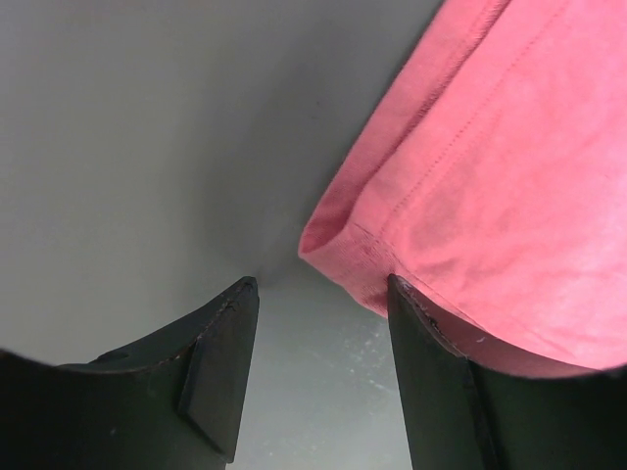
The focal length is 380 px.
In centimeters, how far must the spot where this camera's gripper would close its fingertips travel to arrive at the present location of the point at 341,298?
1.3

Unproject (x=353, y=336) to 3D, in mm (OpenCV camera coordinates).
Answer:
(15, 42, 161)

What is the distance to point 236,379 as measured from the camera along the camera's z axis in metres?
0.113

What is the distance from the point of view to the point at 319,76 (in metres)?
0.135

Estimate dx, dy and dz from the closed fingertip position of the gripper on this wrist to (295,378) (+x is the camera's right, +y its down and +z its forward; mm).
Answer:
(-11, 43, 16)

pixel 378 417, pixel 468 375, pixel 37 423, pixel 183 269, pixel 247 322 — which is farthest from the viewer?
pixel 378 417

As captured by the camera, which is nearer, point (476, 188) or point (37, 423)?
point (37, 423)

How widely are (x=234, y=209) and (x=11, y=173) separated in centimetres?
8.2

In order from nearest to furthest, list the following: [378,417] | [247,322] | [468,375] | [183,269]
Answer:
[468,375] → [247,322] → [183,269] → [378,417]

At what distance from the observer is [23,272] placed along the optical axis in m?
0.149

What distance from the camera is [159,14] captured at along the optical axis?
0.128 meters

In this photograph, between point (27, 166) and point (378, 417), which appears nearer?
point (27, 166)

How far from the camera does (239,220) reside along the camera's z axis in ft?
0.482

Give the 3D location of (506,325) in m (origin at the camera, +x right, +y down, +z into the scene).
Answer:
(0.079, 0.038, 0.161)

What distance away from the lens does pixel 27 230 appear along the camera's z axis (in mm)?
145

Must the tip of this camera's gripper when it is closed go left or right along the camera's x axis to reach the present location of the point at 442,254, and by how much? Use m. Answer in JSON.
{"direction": "right", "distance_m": 0.048}

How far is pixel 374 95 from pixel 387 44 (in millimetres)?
17

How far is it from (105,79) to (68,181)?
0.131ft

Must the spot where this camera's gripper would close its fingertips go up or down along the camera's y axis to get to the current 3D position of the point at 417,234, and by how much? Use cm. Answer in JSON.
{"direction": "up", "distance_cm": 2.0}

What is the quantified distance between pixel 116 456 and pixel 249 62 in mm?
121

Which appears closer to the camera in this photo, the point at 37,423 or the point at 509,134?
the point at 37,423

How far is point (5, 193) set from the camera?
14.1 centimetres

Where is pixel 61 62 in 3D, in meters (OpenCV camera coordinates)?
(-0.089, -0.060, 0.130)

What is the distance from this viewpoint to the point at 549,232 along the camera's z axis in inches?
5.96

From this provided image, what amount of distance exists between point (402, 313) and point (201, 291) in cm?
8.1

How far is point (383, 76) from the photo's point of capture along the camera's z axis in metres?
0.136

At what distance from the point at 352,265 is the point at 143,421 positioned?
103 mm
